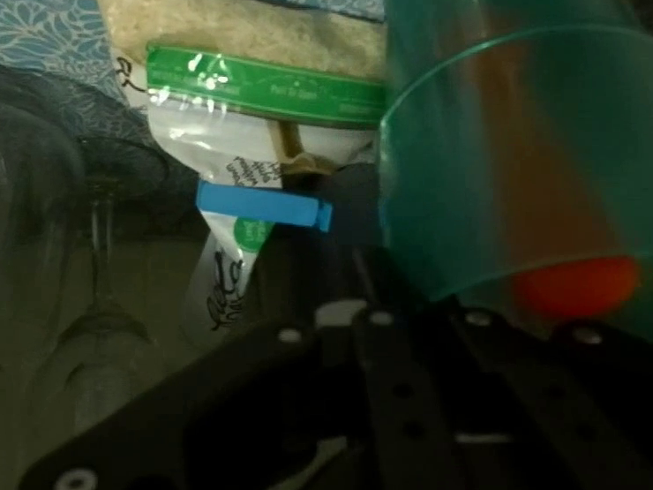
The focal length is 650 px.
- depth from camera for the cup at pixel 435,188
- Roughly 14.8 centimeters.
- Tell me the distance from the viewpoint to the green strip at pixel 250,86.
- That's 24.1 centimeters.
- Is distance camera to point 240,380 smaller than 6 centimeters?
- no
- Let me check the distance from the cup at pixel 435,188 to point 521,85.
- Around 2.9 centimeters, point to point.
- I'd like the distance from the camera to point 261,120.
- Roughly 24.7 centimeters.
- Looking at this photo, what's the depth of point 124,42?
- Somewhere near 23.1 centimeters.
